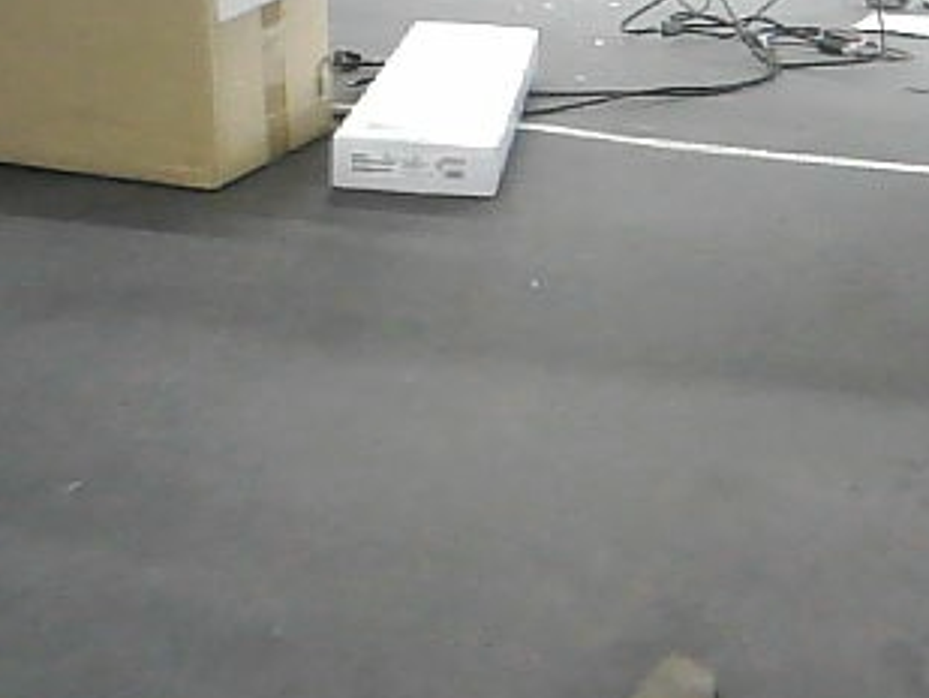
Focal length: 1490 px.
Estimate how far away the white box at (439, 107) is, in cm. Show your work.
Real span ~ 14.3 cm
Edges: (360, 102), (519, 114)
Span in the image = sqrt((519 - 360)**2 + (114 - 102)**2) = 159 px
Distance = focal length * real span / span in the image = 1490 * 14.3 / 159 = 134.0 cm
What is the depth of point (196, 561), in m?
0.685
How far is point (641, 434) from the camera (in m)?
0.847
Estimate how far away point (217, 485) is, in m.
0.754
